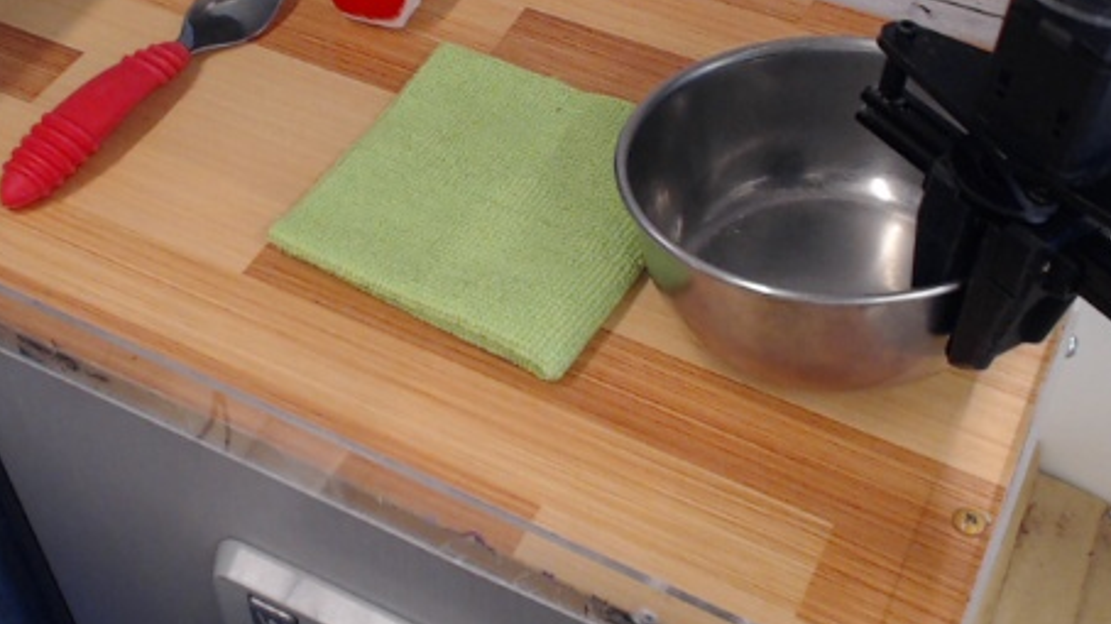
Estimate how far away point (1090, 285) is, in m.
0.335
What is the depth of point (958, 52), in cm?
36.3
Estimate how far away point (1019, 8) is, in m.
0.320
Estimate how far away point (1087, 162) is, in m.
0.325
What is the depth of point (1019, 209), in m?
0.347
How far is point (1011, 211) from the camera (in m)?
0.350
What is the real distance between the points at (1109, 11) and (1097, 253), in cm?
6.5
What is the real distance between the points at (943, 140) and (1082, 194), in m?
0.046
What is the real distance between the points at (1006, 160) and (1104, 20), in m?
0.047
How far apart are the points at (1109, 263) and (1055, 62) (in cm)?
5.1
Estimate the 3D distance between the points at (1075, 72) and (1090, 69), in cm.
0.4
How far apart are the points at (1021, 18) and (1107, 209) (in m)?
0.045
